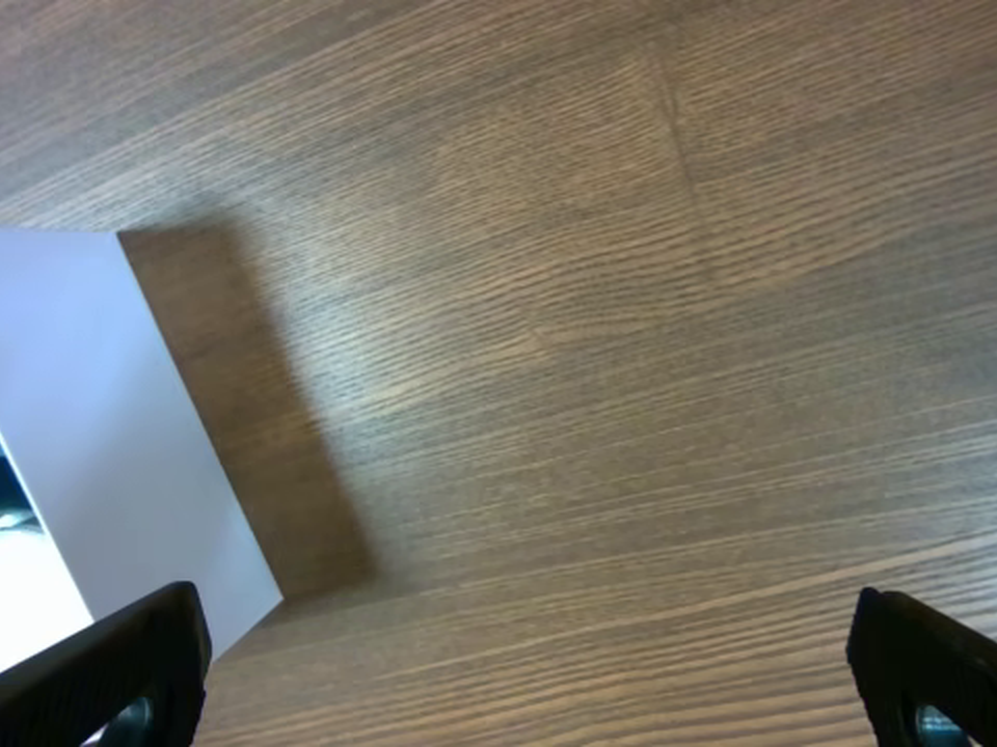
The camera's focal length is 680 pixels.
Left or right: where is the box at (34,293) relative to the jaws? Left.
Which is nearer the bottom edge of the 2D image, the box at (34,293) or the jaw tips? The jaw tips.
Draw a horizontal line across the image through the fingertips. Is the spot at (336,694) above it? No.
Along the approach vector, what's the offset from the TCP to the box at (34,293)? 6.7 inches.
